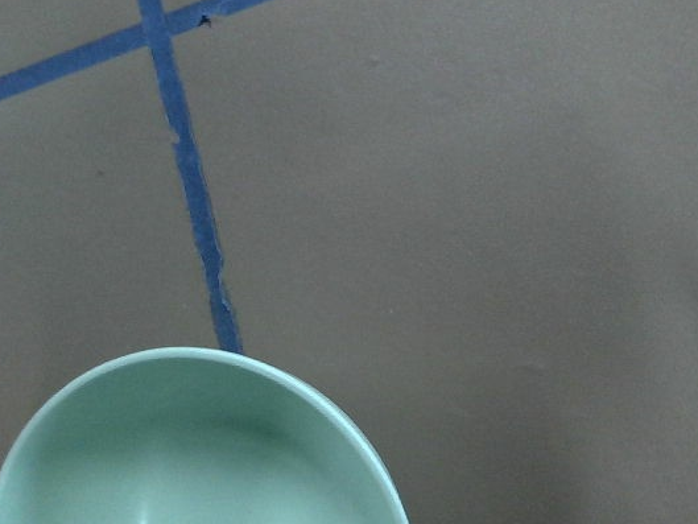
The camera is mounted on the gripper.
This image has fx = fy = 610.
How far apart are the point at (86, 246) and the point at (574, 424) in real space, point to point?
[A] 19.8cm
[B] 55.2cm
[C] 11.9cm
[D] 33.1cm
[A]
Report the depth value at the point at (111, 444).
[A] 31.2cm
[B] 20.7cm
[B]
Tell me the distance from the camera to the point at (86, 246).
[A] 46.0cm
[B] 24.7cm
[B]
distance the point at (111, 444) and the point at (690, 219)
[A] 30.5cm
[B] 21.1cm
[B]
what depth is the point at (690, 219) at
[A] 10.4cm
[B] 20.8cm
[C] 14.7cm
[B]
